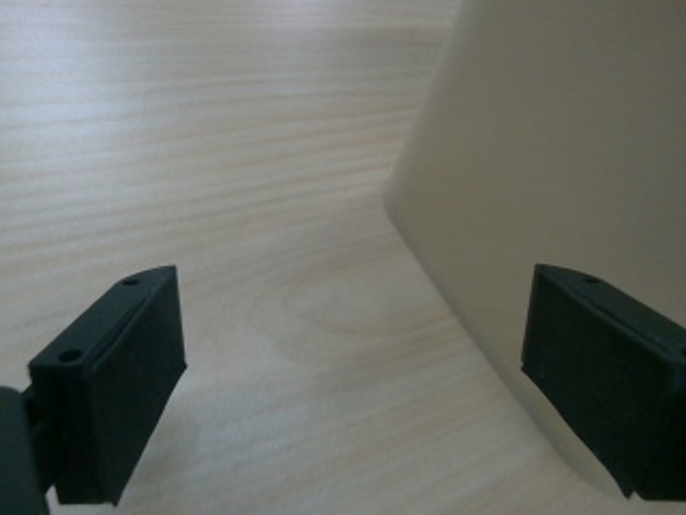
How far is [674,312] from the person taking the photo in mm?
94

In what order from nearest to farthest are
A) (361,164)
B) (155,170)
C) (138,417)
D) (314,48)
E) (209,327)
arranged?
(138,417), (209,327), (155,170), (361,164), (314,48)

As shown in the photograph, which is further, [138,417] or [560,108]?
[560,108]

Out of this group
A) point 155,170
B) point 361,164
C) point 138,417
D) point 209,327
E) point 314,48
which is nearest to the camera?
point 138,417

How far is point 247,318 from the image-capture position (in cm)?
14.0

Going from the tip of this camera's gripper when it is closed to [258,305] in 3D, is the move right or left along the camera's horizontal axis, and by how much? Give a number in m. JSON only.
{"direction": "left", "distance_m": 0.030}

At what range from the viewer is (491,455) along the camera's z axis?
0.137 meters

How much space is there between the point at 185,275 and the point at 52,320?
0.038 m

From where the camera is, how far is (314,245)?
0.164 metres

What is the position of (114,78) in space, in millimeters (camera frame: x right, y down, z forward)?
(-94, -74, 186)

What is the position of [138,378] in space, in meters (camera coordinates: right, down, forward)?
(-0.034, 0.020, 0.074)

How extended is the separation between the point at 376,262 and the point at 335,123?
7.6 centimetres

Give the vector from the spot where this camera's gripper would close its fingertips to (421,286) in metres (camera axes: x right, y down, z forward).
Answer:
(0.024, 0.003, 0.053)

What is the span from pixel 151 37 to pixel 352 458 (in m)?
0.200

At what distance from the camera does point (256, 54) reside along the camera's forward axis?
22.4 centimetres

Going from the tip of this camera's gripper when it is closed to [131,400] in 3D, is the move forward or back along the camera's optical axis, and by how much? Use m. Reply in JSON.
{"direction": "back", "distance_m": 0.042}

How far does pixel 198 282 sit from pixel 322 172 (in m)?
0.071

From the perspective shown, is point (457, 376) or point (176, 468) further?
point (457, 376)

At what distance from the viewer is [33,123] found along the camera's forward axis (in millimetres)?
161

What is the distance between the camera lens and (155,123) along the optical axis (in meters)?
0.178

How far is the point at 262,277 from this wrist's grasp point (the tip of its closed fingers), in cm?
4.7

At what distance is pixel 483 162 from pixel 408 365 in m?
0.065

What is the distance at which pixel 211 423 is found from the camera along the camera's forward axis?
120mm

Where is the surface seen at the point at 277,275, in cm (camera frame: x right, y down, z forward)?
(-2.2, 0.6, 15.2)

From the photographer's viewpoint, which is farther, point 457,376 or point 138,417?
point 457,376

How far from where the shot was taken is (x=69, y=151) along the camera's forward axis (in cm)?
15.8

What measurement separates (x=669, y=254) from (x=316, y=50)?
0.637 ft
